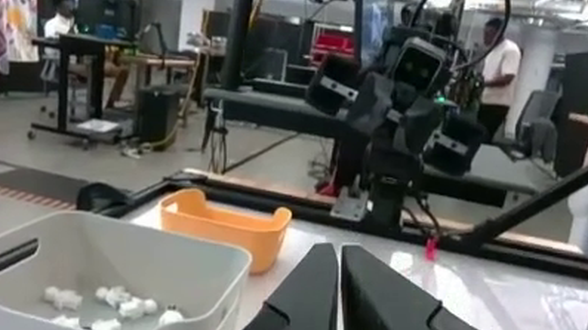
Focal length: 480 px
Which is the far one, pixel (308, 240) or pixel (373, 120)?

pixel (308, 240)

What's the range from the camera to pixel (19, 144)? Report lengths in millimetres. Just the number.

4028

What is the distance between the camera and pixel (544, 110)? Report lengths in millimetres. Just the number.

4612

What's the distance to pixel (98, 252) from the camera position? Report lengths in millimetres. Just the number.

455

